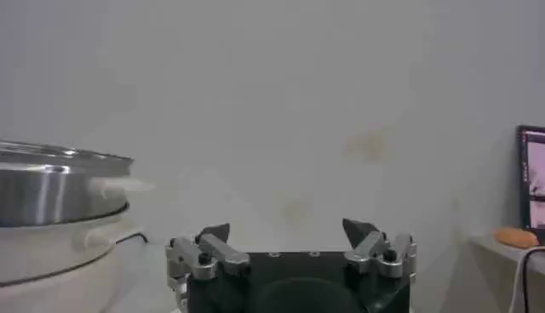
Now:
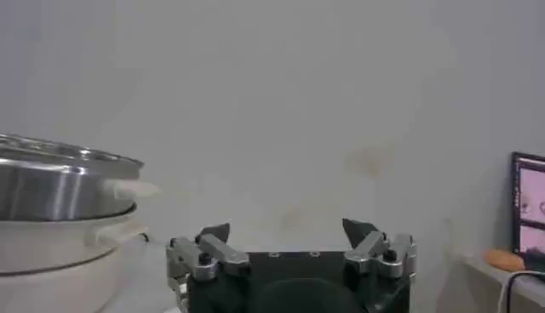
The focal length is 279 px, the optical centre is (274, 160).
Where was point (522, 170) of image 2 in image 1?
[529, 144]
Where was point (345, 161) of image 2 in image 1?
[345, 147]
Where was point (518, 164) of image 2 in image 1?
[524, 138]
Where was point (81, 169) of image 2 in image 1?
[65, 168]
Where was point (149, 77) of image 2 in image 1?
[138, 74]
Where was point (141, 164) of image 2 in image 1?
[131, 161]
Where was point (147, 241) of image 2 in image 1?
[146, 242]
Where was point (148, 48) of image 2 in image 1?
[135, 43]
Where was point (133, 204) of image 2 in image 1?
[125, 203]
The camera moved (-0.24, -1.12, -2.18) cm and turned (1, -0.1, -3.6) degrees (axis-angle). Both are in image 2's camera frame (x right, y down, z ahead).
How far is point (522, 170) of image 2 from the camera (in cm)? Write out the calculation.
Match in image 1: (529, 144)
Lens distortion: small
With the camera's turn undone = (529, 144) rotated by (-1, 0.1, 3.6) degrees = (530, 165)
Shift in x = 530 - 522 = 8 px, too small to triangulate
Depth by eye: about 61.6 cm
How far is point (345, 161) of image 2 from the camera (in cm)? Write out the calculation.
Match in image 1: (345, 147)
Lens distortion: small
With the camera's turn undone = (345, 147) rotated by (-1, 0.1, 3.6) degrees = (346, 156)
Shift in y = 156 - 161 = -5 px, too small to triangulate
Depth by eye: about 69.0 cm
